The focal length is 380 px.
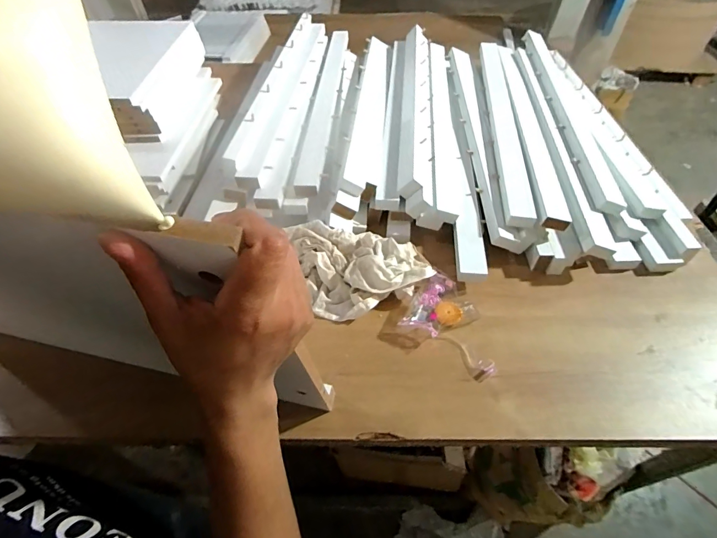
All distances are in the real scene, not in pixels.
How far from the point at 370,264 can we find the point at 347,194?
0.541 feet

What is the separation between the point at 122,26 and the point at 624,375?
1190 mm

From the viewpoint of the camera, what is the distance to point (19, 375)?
0.584 metres

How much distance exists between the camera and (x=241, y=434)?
236 millimetres

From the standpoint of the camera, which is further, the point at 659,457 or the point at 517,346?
the point at 659,457

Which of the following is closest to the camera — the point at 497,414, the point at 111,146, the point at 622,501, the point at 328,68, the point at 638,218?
the point at 111,146

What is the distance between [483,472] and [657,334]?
0.701 meters

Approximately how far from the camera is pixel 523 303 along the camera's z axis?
648 millimetres

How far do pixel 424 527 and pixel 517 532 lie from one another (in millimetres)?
273

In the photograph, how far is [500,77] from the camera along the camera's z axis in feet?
3.410

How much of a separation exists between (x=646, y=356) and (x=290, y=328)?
608 mm

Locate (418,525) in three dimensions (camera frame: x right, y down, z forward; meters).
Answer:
(0.181, 0.781, 1.148)

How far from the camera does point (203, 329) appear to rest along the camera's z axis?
0.664ft

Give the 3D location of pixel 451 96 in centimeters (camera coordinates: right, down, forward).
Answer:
(24.3, -45.4, 99.1)

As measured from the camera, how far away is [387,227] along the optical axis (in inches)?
29.28

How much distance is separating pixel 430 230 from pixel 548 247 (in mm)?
214

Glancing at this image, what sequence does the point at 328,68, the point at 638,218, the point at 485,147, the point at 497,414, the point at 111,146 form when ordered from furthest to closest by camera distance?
the point at 328,68 > the point at 485,147 > the point at 638,218 > the point at 497,414 > the point at 111,146

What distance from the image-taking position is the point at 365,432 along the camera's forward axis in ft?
1.692

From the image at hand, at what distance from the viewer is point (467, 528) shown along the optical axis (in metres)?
1.113

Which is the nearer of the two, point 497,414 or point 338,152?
point 497,414

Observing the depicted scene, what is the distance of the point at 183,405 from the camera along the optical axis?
544 millimetres

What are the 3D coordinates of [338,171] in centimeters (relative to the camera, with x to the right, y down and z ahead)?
(-4.1, -19.6, 76.0)

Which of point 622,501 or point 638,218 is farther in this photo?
point 622,501
